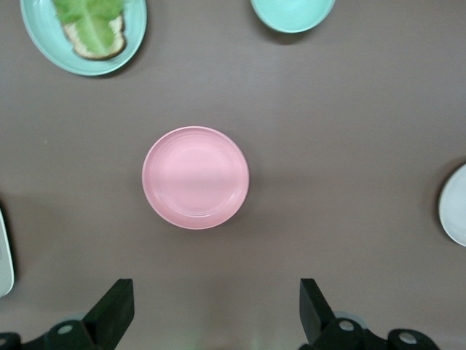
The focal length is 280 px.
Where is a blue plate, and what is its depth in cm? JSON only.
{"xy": [287, 16], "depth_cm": 47.9}
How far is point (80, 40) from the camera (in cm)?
46.3
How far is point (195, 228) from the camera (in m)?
0.549
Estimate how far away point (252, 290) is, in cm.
60.9
